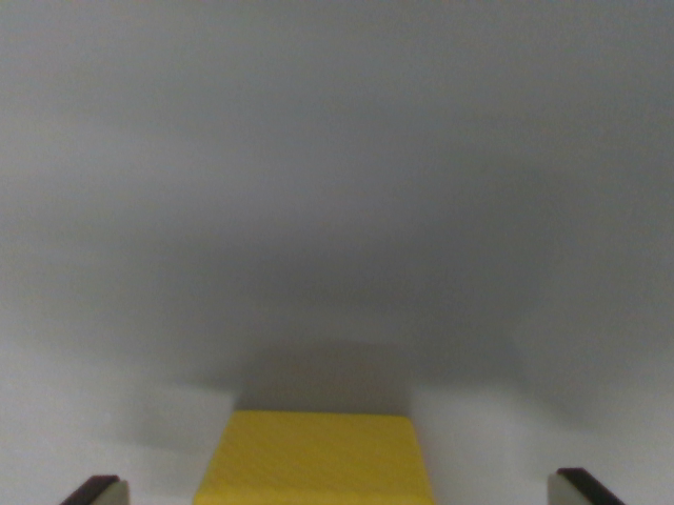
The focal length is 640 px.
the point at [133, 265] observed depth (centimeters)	15.3
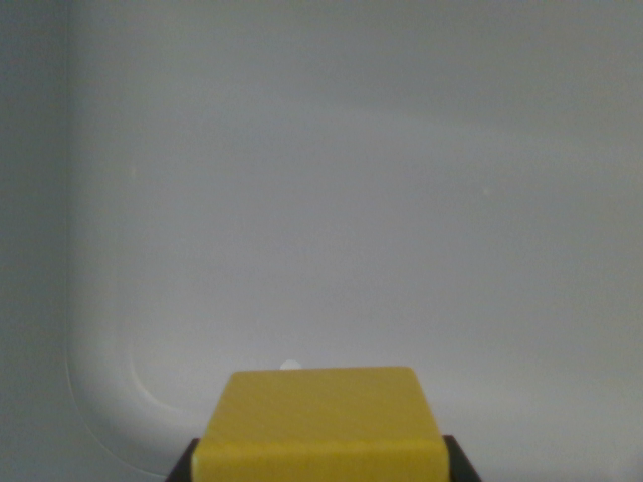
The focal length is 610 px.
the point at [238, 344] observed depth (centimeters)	42.7
